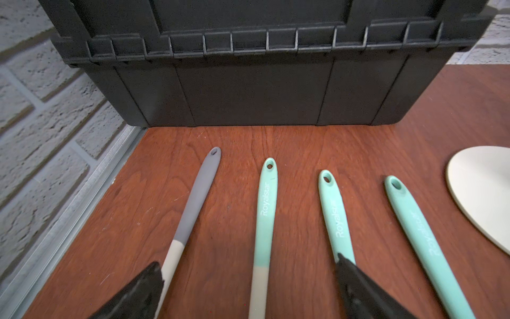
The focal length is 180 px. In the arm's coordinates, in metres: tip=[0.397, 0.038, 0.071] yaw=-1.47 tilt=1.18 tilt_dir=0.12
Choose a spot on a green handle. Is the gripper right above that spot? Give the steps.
Green handle: pixel (268, 184)
Where the gripper would land: (255, 284)
Offset right in the image ≈ 0.015 m
Offset up in the image ≈ 0.082 m
Image right, in the arm's axes = (cos(yaw), sin(yaw)) = (cos(-1.47), sin(-1.47)) = (0.101, -0.995)
Image up, in the arm's axes = (-sin(yaw), cos(yaw)) = (0.995, 0.101)
Move = offset right × image right + offset up × image up = 0.015 × (0.101, -0.995) + 0.082 × (0.995, 0.101) = (0.083, -0.007) m
Goal = tip + move = (0.397, 0.038) + (0.083, -0.007) = (0.480, 0.031) m
Length of the move = √(0.083² + (-0.007)²) = 0.083 m
Lined up (within 0.02 m)? 0.083 ≥ 0.02, so no
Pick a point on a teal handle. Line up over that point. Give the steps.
Teal handle: pixel (411, 218)
Where the gripper would land: (255, 284)
Offset right in the image ≈ 0.139 m
Offset up in the image ≈ 0.043 m
Image right, in the arm's axes = (cos(yaw), sin(yaw)) = (cos(-1.47), sin(-1.47)) = (0.101, -0.995)
Image up, in the arm's axes = (-sin(yaw), cos(yaw)) = (0.995, 0.101)
Move = offset right × image right + offset up × image up = 0.139 × (0.101, -0.995) + 0.043 × (0.995, 0.101) = (0.057, -0.134) m
Goal = tip + move = (0.397, 0.038) + (0.057, -0.134) = (0.454, -0.096) m
Length of the move = √(0.057² + (-0.134)²) = 0.146 m
Lined up to begin with (within 0.02 m)? 0.146 ≥ 0.02, so no
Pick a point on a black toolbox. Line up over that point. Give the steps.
Black toolbox: pixel (190, 62)
Where the gripper would land: (255, 284)
Offset right in the image ≈ -0.059 m
Offset up in the image ≈ 0.170 m
Image right, in the arm's axes = (cos(yaw), sin(yaw)) = (cos(-1.47), sin(-1.47)) = (0.101, -0.995)
Image up, in the arm's axes = (-sin(yaw), cos(yaw)) = (0.995, 0.101)
Move = offset right × image right + offset up × image up = -0.059 × (0.101, -0.995) + 0.170 × (0.995, 0.101) = (0.163, 0.076) m
Goal = tip + move = (0.397, 0.038) + (0.163, 0.076) = (0.560, 0.114) m
Length of the move = √(0.163² + 0.076²) = 0.180 m
Lined up to begin with (within 0.02 m)? 0.180 ≥ 0.02, so no
